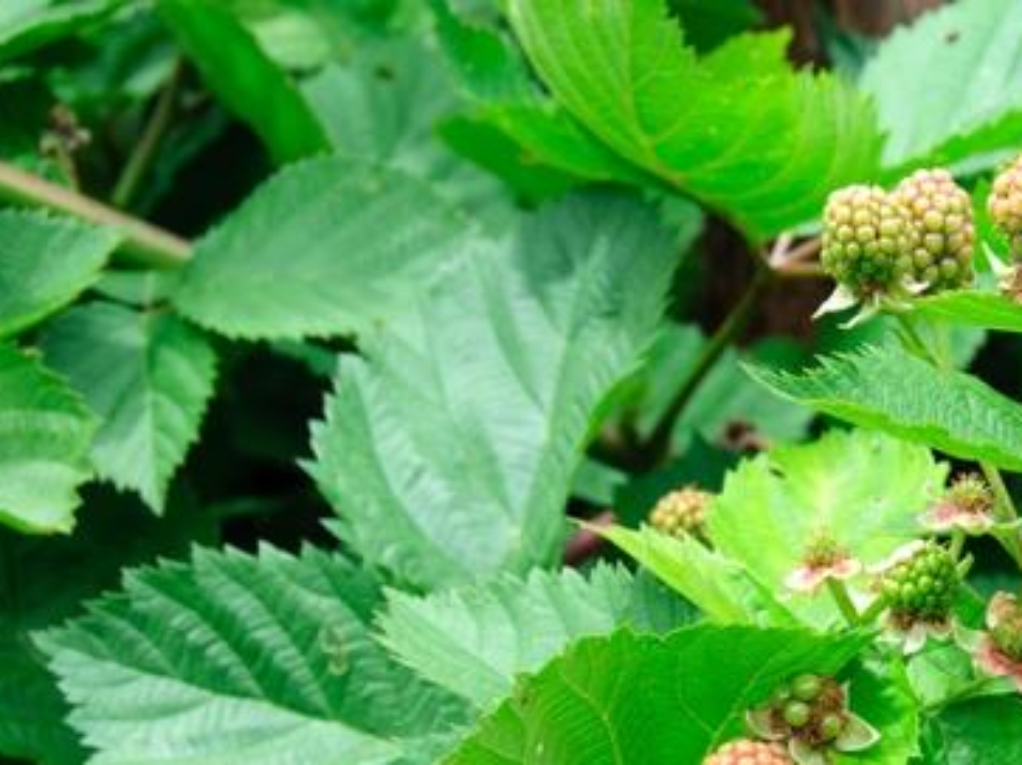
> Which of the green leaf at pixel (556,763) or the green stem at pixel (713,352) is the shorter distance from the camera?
The green leaf.
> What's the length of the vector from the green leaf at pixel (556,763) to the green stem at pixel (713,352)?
6.4 inches.
